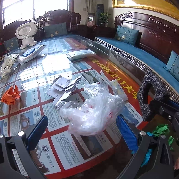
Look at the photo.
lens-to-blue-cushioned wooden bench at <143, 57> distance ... 77.5 cm
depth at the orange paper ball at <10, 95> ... 14.9 cm
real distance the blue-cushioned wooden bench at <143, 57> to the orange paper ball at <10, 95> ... 110.4 cm
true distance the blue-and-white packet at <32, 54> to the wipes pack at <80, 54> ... 27.4 cm
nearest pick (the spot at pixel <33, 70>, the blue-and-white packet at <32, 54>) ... the spot at pixel <33, 70>
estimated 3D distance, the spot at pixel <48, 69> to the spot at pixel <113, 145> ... 32.3 cm
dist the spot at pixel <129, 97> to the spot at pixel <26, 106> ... 28.2 cm
